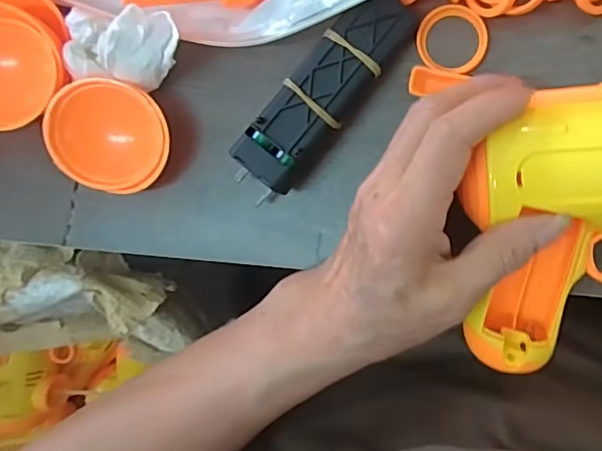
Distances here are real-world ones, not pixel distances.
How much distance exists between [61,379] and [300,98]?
0.479 m

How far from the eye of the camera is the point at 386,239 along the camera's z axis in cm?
19.4

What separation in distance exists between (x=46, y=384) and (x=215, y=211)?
400 millimetres

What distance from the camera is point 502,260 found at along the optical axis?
0.197 meters

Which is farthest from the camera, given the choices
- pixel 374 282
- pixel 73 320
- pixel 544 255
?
pixel 73 320

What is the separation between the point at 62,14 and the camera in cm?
29.2

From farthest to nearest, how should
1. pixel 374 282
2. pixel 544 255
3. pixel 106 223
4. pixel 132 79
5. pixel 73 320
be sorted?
pixel 73 320 → pixel 106 223 → pixel 132 79 → pixel 544 255 → pixel 374 282

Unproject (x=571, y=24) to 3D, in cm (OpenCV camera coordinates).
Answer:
(13.4, -10.1, 23.4)

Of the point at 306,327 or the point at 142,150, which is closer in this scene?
the point at 306,327

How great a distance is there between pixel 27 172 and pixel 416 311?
23.3 centimetres

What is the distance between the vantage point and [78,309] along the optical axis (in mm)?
373

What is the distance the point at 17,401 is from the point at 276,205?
0.422 m

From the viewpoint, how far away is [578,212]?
0.632 feet

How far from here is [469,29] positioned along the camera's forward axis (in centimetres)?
24.9

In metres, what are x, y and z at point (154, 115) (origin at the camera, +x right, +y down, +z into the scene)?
(-0.070, -0.057, 0.286)

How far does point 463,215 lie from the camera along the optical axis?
0.222 meters

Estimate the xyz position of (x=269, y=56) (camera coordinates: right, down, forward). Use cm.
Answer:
(-1.5, -9.0, 28.5)

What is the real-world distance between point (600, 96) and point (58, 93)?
0.256m

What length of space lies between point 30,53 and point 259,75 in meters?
0.110

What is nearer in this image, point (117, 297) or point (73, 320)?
point (117, 297)

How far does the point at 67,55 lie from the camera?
29.1 cm

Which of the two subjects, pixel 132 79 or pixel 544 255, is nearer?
pixel 544 255

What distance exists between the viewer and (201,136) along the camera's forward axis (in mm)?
300
